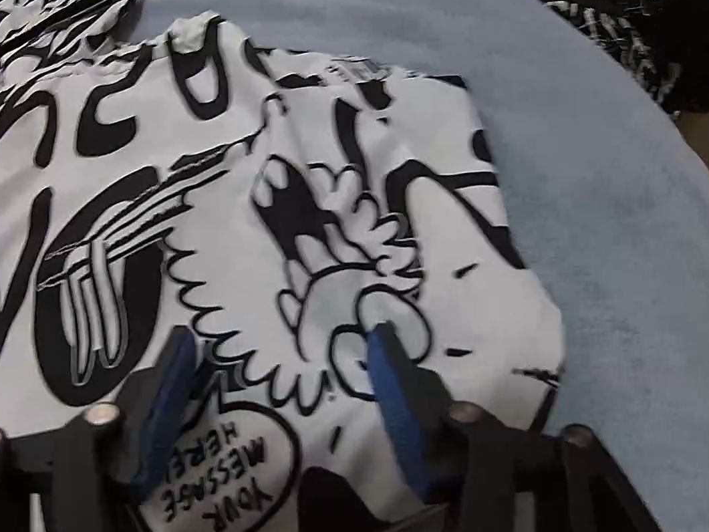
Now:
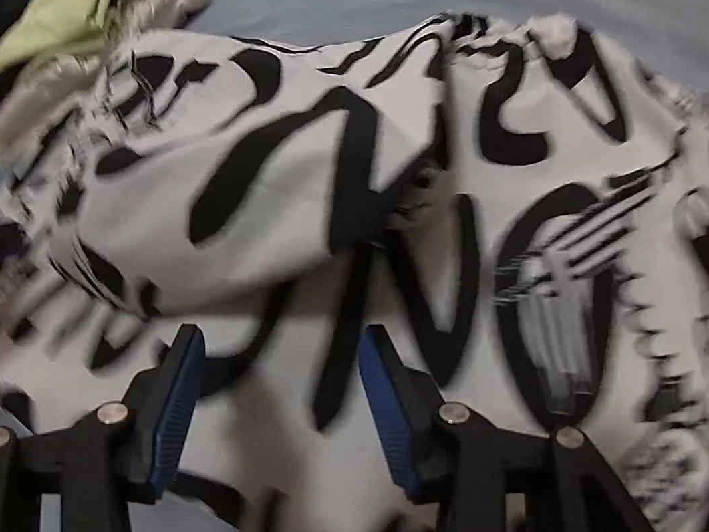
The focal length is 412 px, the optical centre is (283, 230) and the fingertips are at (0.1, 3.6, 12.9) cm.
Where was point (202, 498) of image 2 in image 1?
out of view
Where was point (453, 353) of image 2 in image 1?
[2, 333]
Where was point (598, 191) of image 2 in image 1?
[163, 173]
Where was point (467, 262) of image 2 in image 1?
[26, 251]
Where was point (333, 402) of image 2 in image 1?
out of view
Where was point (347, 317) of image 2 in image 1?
out of view
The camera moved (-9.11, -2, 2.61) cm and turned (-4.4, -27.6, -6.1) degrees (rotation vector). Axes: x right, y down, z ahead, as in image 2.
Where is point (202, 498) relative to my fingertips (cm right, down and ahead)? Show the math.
Same point in image 1: out of view, so can't triangulate
Depth ~ 11.4 cm
Right of the camera ~ -2.7 cm
Down from the camera ~ 8.9 cm
Offset = (right, down, depth) - fingertips = (-2.7, 8.9, 11.4) - (0.1, 3.6, 12.9) = (-2.8, 5.3, -1.5) cm
Is that point where the fingertips would close? no
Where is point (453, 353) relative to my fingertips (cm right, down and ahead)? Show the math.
Same point in image 1: (2, 333)
Lens distortion: too large to triangulate
Depth ~ 11.6 cm
Right of the camera ~ 5.3 cm
Down from the camera ~ 3.8 cm
Offset = (right, down, depth) - fingertips = (5.3, 3.8, 11.6) - (0.1, 3.6, 12.9) = (5.2, 0.2, -1.3) cm
Is that point where the fingertips would close? no
